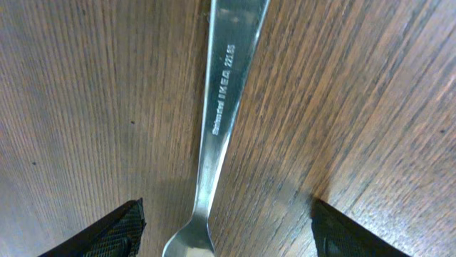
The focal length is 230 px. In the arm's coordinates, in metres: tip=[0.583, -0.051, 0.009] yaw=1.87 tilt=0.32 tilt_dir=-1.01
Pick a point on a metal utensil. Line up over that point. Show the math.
Metal utensil: at (236, 14)
Going straight down, the gripper lands at: (232, 194)
Offset right in the image ≈ 0.000 m
Offset up in the image ≈ 0.072 m
Image right, in the arm's axes = (cos(yaw), sin(yaw)) = (cos(1.87), sin(1.87)) = (-0.295, 0.956)
Image up, in the arm's axes = (-sin(yaw), cos(yaw)) = (-0.956, -0.295)
Move = offset right × image right + offset up × image up = 0.000 × (-0.295, 0.956) + 0.072 × (-0.956, -0.295) = (-0.069, -0.021) m
New position = tip + move = (0.583, -0.051) + (-0.069, -0.021) = (0.514, -0.072) m
Distance to move = √((-0.069)² + (-0.021)²) = 0.072 m
Lined up already (within 0.02 m)? 0.072 ≥ 0.02, so no
